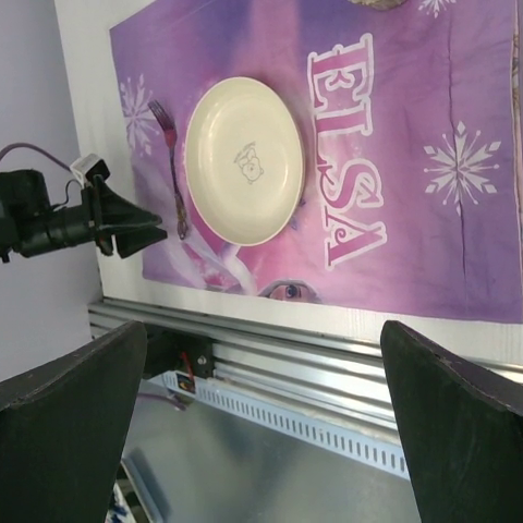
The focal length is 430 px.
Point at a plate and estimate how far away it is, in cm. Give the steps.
Location: (243, 149)
Edges: (237, 77), (250, 245)
Span in the image = √((250 − 237)² + (245 − 77)²) = 169 px
Physical span ≈ 19.8 cm
Depth = focal length × physical span ÷ span in the image = 430 × 19.8 ÷ 169 = 50.4 cm
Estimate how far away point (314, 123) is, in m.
0.460
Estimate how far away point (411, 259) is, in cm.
42.2
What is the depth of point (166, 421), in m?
0.795
